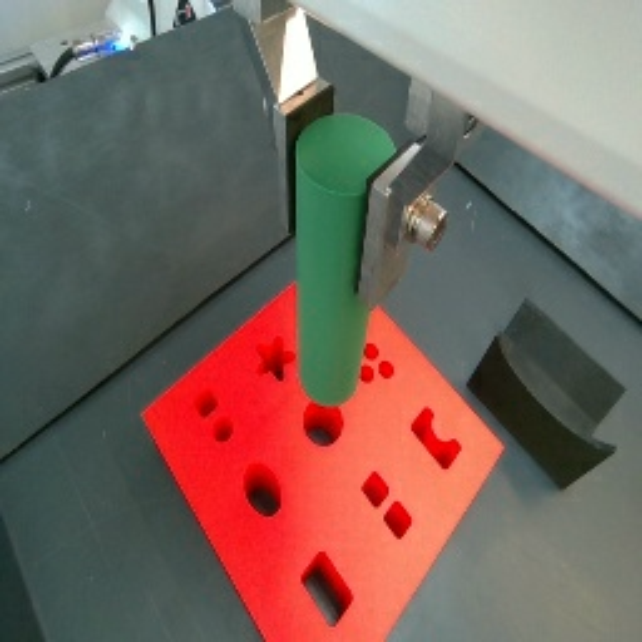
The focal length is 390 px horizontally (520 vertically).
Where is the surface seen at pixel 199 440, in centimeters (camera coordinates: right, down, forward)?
(-9.7, 7.4, 33.2)

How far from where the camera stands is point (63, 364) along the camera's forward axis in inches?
14.95

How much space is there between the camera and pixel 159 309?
0.424 metres

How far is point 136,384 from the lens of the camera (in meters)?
0.405

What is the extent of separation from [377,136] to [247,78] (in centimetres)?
37.8

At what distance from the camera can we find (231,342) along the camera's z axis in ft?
1.239

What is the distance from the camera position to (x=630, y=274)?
489 millimetres

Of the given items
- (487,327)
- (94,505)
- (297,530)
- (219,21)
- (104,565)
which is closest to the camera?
(297,530)

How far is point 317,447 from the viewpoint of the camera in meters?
0.337

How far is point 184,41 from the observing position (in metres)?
0.416

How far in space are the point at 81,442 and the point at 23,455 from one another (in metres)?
0.051

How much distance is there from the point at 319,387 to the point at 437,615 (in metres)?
0.242

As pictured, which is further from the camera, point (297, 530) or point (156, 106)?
point (156, 106)

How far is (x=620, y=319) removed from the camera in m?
0.493

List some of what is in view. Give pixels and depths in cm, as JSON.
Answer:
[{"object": "red block", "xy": [314, 477], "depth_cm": 32.6}, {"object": "green round peg", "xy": [334, 264], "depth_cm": 13.5}]

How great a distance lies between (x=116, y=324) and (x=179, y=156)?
149 millimetres

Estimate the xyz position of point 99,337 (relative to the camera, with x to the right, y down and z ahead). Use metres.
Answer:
(-0.217, 0.010, 0.395)

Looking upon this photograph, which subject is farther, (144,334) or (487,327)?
(487,327)
